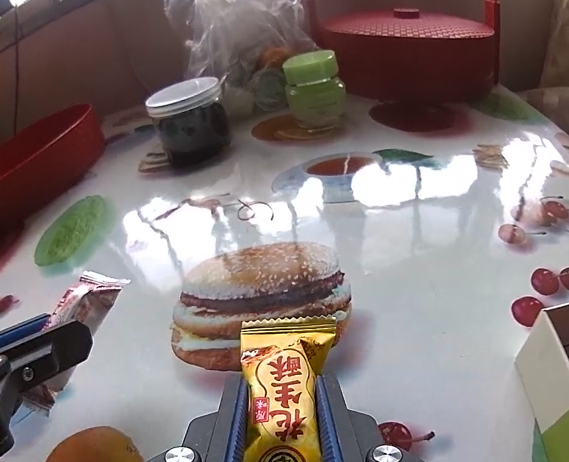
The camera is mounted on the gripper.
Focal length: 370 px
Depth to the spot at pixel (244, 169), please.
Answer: 0.296 meters
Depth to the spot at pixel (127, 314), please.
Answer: 0.197 meters
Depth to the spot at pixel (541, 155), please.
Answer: 0.253 meters
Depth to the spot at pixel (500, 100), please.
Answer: 0.349 meters
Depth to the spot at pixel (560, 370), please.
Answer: 0.097 meters
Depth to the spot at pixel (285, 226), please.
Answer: 0.230 meters
